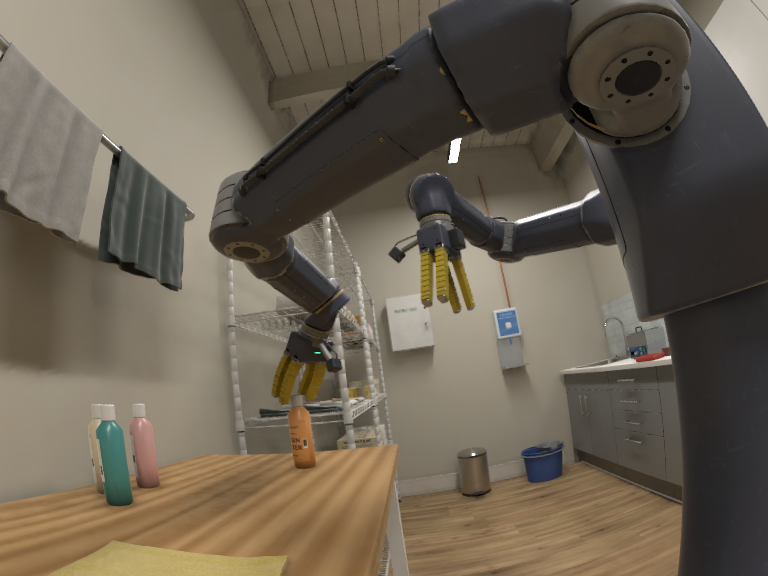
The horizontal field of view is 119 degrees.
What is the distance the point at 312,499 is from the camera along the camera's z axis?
1.650ft

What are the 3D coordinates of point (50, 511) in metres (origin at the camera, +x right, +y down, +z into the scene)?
(-0.497, 0.333, 0.319)

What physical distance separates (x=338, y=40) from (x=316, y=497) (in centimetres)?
262.2

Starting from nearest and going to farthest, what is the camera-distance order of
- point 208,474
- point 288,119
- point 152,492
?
point 152,492 < point 208,474 < point 288,119

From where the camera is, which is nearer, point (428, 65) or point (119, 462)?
point (428, 65)

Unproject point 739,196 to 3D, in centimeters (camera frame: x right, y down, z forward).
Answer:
(28.9, -7.4, 19.6)

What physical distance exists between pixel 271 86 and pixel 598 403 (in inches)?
131.27

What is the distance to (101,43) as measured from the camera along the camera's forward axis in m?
0.648

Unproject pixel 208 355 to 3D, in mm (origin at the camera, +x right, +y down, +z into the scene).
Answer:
(-618, 238, 1193)

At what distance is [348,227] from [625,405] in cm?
281.6

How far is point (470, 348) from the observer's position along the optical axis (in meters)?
3.181

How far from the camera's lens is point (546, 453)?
2.580 meters

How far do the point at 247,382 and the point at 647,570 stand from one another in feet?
6.362

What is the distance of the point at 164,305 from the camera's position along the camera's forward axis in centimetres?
97.3

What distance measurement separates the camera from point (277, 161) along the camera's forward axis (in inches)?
13.09

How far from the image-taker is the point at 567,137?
2956 mm

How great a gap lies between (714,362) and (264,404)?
5.524 ft

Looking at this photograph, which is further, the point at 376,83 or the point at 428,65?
the point at 376,83

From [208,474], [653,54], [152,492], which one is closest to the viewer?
[653,54]

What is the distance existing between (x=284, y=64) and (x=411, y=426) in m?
3.070

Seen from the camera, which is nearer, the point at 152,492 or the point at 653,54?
the point at 653,54

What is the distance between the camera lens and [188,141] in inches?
46.84

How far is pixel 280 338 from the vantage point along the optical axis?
2016mm
